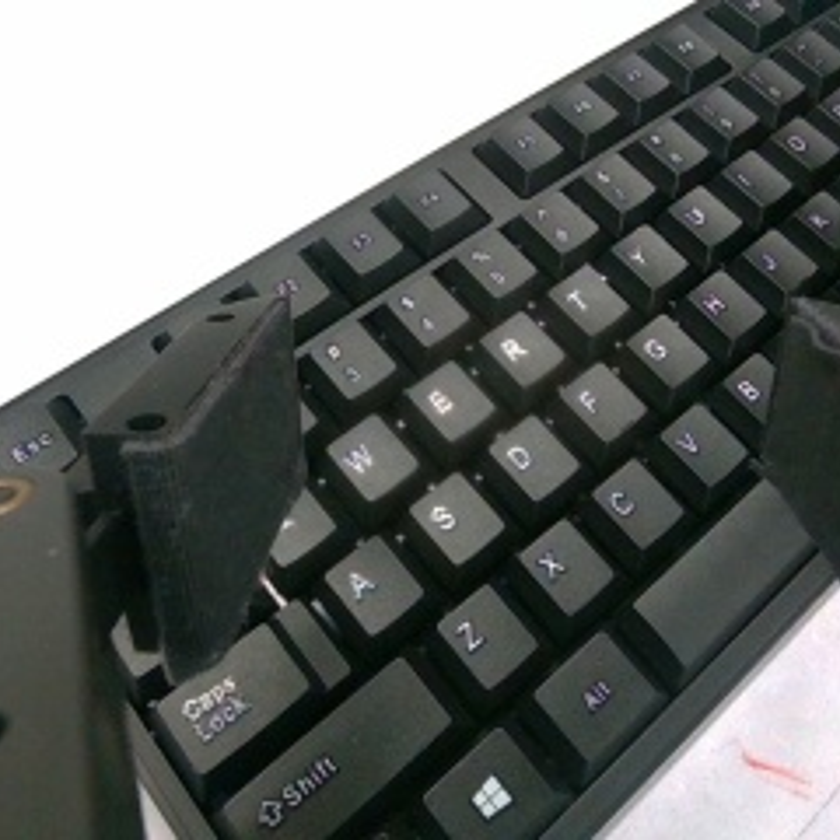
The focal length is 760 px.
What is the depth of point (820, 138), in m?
0.187
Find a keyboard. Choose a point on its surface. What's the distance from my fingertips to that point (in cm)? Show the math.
Where the fingertips would meet: pixel (516, 386), depth ≈ 10.8 cm
Keyboard: pixel (547, 568), depth ≈ 13.6 cm
Ahead = object depth - fingertip depth = 13.6 - 10.8 = 2.8 cm
Right of the fingertips ≈ 0.7 cm
Down from the fingertips ≈ 3.1 cm
Straight-line distance = √(ahead² + right² + down²) = √(2.8² + 0.7² + 3.1²) = 4.2 cm
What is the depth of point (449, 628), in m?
0.130
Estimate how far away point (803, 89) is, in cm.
19.3
